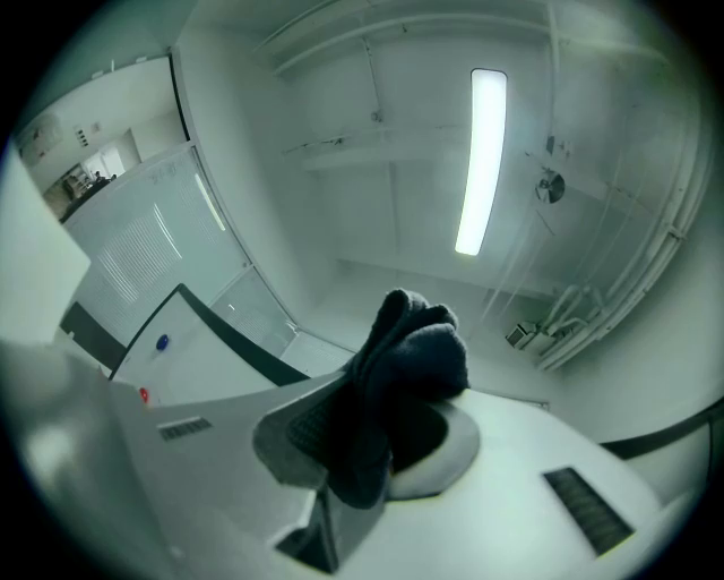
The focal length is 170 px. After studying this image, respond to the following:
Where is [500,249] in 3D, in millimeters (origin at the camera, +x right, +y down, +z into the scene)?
(1591, -493, 1734)

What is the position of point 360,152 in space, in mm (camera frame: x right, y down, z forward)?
(-89, -1535, 1597)

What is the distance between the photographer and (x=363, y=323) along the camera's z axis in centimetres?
239.4

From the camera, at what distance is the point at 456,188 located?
1.520 meters

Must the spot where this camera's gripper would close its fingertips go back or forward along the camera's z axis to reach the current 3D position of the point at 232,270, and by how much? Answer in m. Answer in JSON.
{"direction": "forward", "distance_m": 1.322}

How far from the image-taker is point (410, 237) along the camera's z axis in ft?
7.158

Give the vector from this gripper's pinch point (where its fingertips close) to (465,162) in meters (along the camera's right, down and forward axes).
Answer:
(0.943, -1.289, 1.186)

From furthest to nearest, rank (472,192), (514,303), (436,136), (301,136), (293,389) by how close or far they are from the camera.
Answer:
(514,303)
(301,136)
(436,136)
(472,192)
(293,389)

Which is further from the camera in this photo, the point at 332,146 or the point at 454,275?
the point at 454,275

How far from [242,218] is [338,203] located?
1.270 metres

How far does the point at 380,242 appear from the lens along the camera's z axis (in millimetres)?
2435

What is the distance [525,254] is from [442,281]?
1.213 metres

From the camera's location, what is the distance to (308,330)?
97.15 inches

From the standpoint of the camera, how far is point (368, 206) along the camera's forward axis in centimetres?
209.5

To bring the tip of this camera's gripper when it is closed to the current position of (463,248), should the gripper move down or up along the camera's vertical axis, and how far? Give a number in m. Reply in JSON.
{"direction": "up", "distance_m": 0.361}

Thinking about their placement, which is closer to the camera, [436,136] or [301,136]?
[436,136]

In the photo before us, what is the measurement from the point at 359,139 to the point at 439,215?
1.241 m

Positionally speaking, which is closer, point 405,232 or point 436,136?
point 436,136

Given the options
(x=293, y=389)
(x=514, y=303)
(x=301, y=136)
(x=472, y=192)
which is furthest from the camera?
(x=514, y=303)

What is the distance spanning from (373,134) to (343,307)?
228.1 cm

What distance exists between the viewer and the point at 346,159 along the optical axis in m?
1.698

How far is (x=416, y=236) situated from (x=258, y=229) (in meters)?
1.880

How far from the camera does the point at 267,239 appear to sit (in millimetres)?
1709

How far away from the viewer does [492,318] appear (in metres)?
2.071

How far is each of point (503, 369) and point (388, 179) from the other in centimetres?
265.4

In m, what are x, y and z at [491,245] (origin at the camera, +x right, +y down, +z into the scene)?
(1.474, -0.545, 1.758)

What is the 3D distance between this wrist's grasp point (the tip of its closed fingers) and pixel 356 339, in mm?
2251
